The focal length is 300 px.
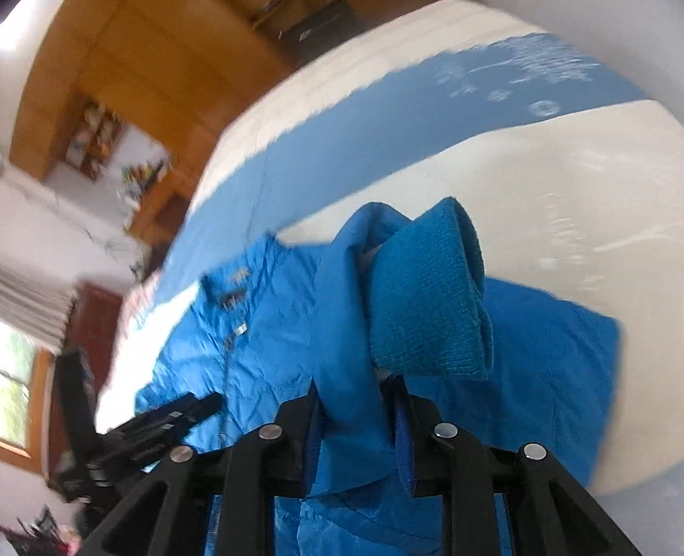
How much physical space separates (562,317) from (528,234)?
0.250 ft

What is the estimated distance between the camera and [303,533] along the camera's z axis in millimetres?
175

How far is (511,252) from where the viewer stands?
203 mm

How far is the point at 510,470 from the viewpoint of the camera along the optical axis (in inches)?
2.28

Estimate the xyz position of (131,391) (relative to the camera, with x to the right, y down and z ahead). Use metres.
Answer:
(-0.536, 0.273, 0.567)

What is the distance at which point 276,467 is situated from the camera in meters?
0.066

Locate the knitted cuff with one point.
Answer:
(429,302)

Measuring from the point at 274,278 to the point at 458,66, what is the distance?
425 mm

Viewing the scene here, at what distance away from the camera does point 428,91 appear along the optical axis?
36.3 cm

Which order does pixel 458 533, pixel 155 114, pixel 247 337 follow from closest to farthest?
pixel 458 533
pixel 247 337
pixel 155 114

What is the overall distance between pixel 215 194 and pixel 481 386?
2.348ft

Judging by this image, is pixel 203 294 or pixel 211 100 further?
pixel 211 100

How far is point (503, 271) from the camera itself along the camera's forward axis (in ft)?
0.662

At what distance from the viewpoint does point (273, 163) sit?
533 millimetres

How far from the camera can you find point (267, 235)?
1.234 ft

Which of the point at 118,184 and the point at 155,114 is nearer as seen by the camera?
the point at 155,114

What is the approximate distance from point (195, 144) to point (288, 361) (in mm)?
2134

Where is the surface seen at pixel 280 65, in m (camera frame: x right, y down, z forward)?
(-0.401, -1.335, 1.492)
